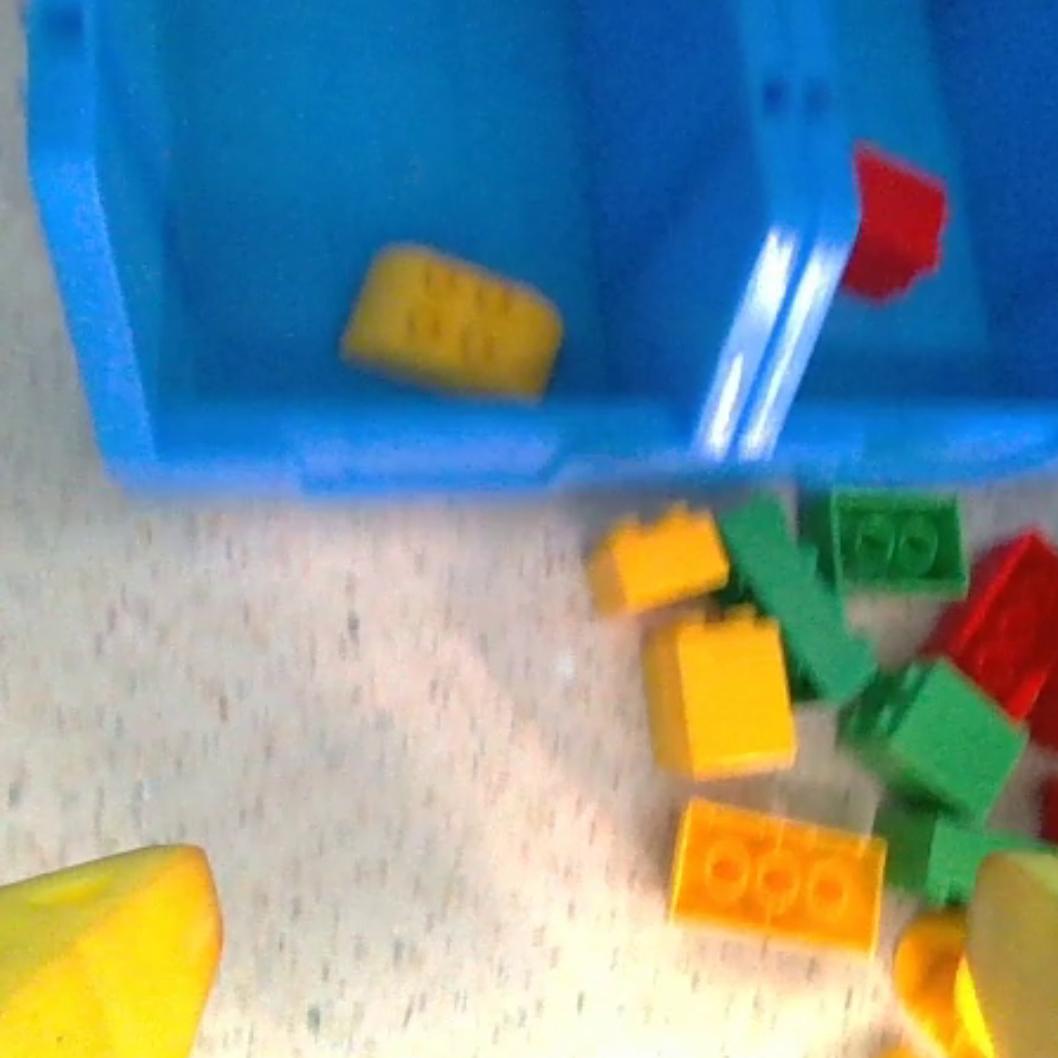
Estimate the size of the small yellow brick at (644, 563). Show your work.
Real size ≈ 4.0 cm
Opposite edges: (591, 579), (720, 541)
Size in the image = √((720 - 591)² + (579 - 541)²) = 134 px
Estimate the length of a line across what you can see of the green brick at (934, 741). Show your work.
Real size ≈ 4.0 cm
Opposite edges: (893, 788), (979, 691)
Size in the image = √((979 - 893)² + (788 - 691)²) = 130 px
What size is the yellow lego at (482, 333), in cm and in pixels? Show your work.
Real size ≈ 5.9 cm
Opposite edges: (361, 295), (555, 357)
Size in the image = √((555 - 361)² + (357 - 295)²) = 204 px
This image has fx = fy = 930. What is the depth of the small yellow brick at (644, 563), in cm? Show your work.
Depth = focal length · real size / size in the image = 930 · 4.0 / 134 = 27.8 cm
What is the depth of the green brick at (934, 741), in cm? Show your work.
Depth = focal length · real size / size in the image = 930 · 4.0 / 130 = 28.6 cm
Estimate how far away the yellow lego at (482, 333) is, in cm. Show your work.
Depth = focal length · real size / size in the image = 930 · 5.9 / 204 = 26.9 cm
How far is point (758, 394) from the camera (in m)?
0.23
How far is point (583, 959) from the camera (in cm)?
26.4
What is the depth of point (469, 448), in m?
0.23
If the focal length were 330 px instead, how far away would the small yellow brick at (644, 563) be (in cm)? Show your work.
Depth = focal length · real size / size in the image = 330 · 4.0 / 134 = 9.9 cm
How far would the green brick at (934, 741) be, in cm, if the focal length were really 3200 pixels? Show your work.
Depth = focal length · real size / size in the image = 3200 · 4.0 / 130 = 98.5 cm
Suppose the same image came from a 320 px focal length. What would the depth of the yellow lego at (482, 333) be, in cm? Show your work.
Depth = focal length · real size / size in the image = 320 · 5.9 / 204 = 9.3 cm
